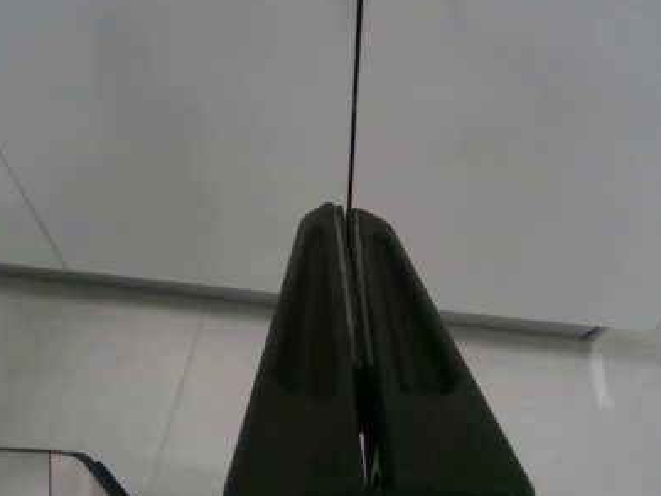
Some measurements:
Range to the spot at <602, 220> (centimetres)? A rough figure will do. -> 62 centimeters.
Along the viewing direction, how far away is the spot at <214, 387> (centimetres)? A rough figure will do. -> 78 centimeters.
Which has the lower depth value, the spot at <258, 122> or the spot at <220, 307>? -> The spot at <258, 122>.
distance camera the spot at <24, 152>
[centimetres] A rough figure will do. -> 59 centimeters.
